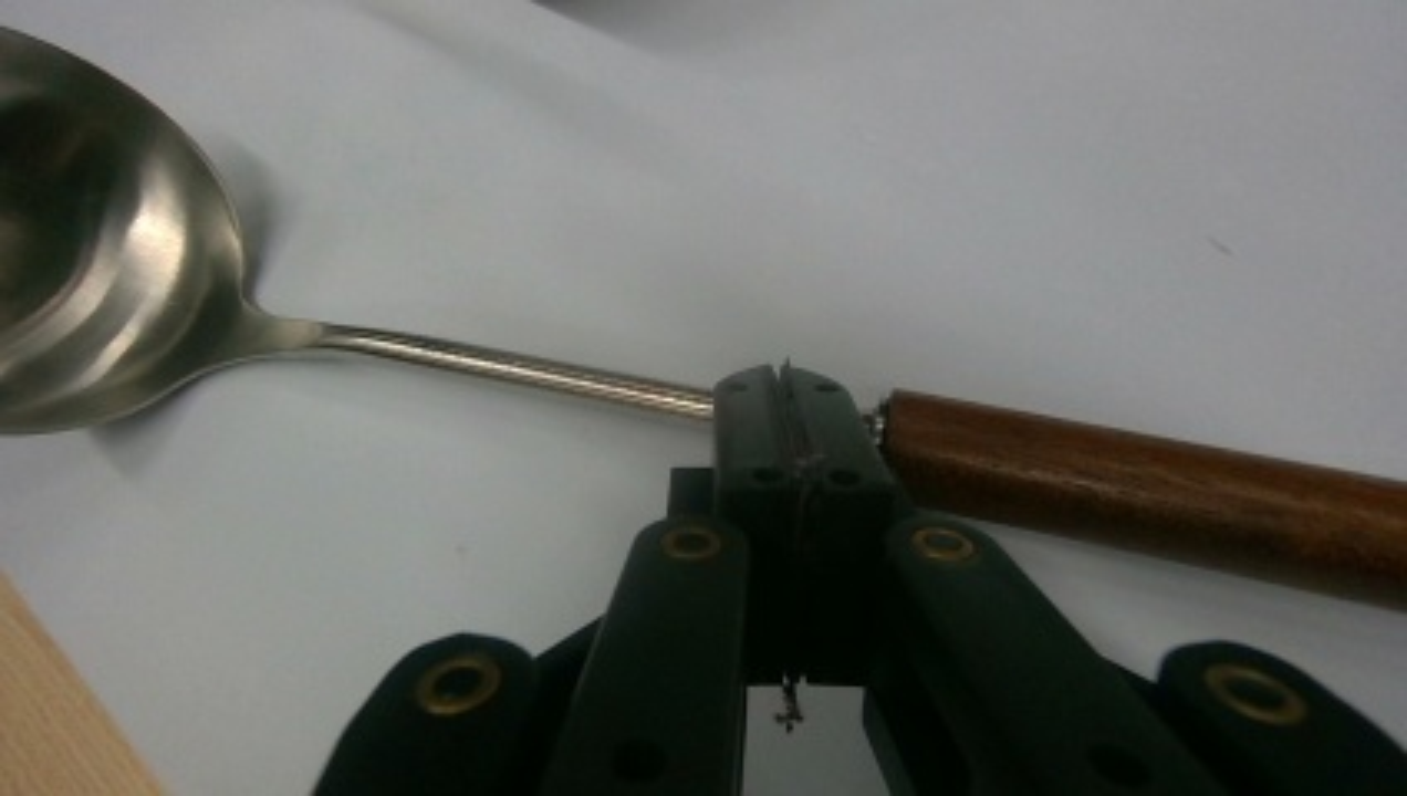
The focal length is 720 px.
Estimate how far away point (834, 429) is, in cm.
9.0
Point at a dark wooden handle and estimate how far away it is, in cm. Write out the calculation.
Location: (1146, 489)
Endpoints: (1134, 549), (1157, 439)
Span in the image = sqrt((1157 - 1134)^2 + (549 - 439)^2) = 112 px
Real span: about 1.8 cm
Depth = focal length * real span / span in the image = 720 * 1.8 / 112 = 11.6 cm
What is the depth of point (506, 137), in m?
0.172
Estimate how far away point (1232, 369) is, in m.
0.130
